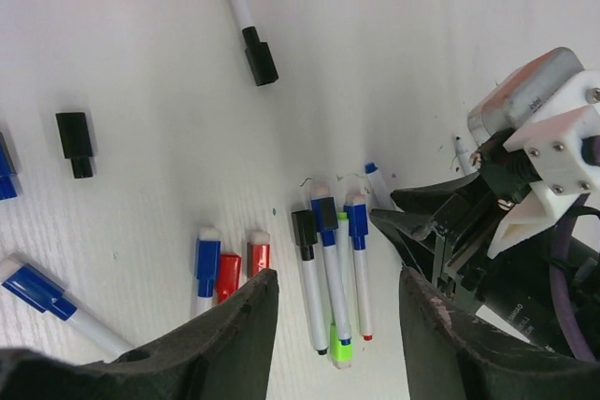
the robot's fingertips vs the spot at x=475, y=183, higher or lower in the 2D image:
lower
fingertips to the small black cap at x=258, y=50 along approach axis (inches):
6
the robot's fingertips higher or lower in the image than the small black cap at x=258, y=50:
lower
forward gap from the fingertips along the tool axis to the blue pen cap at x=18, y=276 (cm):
3
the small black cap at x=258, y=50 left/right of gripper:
left
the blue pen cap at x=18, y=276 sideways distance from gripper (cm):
left: 16
